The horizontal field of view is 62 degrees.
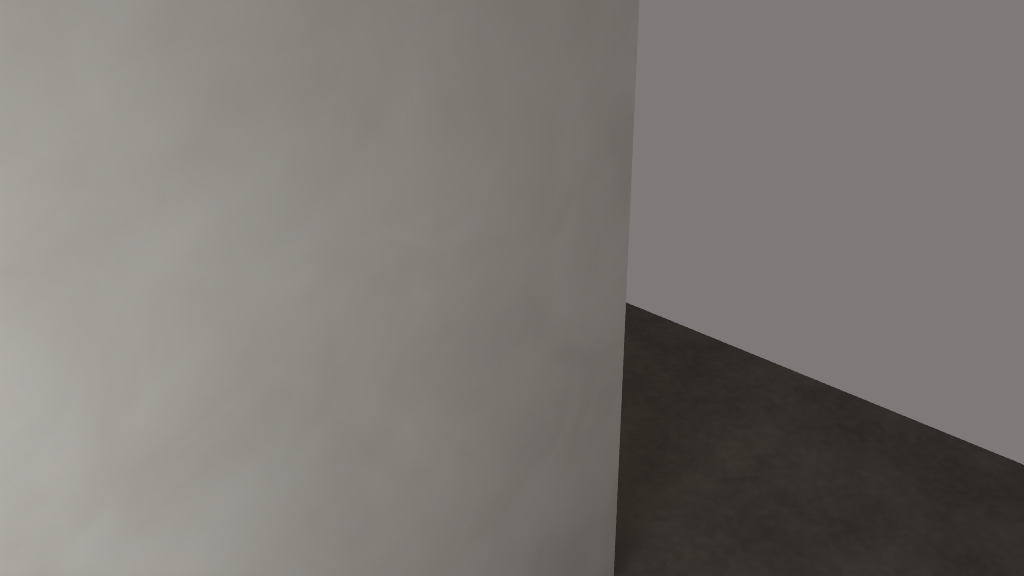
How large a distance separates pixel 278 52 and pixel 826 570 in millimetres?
2556

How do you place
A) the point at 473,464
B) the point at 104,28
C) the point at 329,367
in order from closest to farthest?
the point at 104,28
the point at 329,367
the point at 473,464

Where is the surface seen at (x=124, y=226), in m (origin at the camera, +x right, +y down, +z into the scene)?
(-0.540, -0.086, 1.184)

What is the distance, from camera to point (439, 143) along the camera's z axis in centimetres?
158.5

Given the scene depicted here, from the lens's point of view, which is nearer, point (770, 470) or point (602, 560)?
point (602, 560)

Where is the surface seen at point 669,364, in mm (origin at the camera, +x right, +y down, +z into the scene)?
(740, 359, 3992)

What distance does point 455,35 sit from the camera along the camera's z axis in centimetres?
152.6

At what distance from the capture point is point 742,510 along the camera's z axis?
317.7cm

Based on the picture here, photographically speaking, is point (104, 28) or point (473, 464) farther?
point (473, 464)

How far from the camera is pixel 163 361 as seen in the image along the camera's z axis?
4.264 feet

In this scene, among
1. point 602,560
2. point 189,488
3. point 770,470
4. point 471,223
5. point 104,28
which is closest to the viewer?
point 104,28

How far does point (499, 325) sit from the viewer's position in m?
1.909

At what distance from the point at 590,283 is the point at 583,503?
74.4 cm

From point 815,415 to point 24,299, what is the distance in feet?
10.590

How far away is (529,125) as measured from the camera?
1.760m

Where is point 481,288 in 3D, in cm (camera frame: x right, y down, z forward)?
(-6.5, 0.1, 181.8)

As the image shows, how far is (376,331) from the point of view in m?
1.623

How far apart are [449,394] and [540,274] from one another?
349 mm

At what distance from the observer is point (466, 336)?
1833 millimetres

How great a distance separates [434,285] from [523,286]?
0.289 meters

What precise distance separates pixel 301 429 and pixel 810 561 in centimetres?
211.5

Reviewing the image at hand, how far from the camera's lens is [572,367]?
7.231ft

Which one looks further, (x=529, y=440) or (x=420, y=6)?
(x=529, y=440)
